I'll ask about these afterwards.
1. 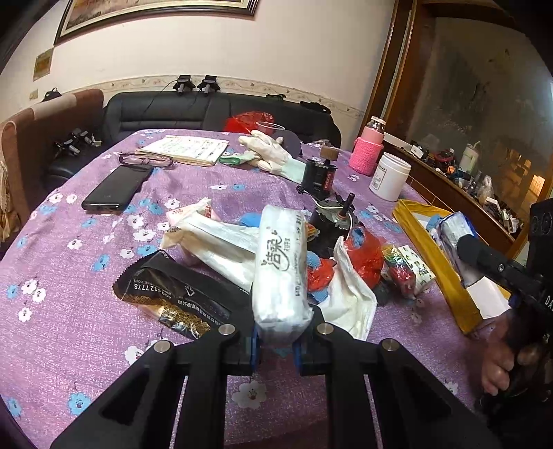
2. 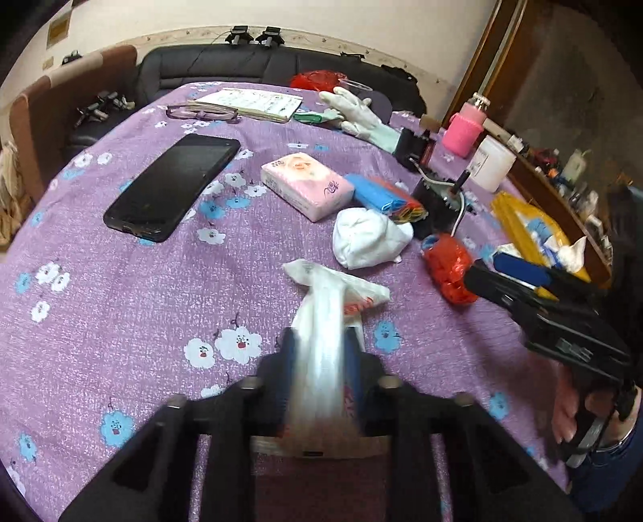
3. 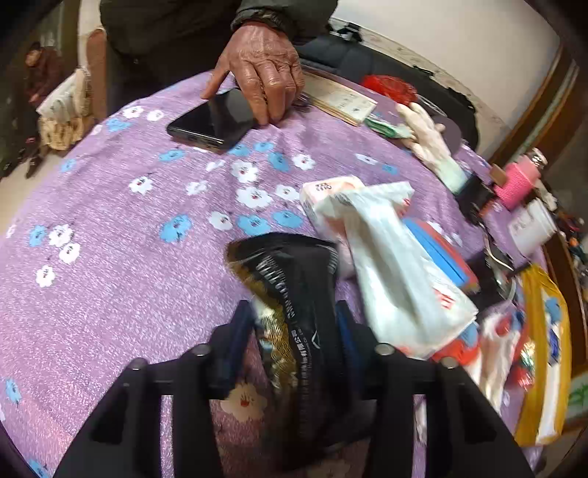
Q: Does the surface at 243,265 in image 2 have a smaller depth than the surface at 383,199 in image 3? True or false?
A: False.
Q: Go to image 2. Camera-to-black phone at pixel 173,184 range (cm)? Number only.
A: 19
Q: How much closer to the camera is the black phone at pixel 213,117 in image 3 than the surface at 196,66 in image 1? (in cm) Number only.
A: 95
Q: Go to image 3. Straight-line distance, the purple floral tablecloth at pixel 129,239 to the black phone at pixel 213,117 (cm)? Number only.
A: 16
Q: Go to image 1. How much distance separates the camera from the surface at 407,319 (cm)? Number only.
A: 20
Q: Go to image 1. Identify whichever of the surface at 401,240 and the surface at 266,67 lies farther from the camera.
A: surface at 266,67
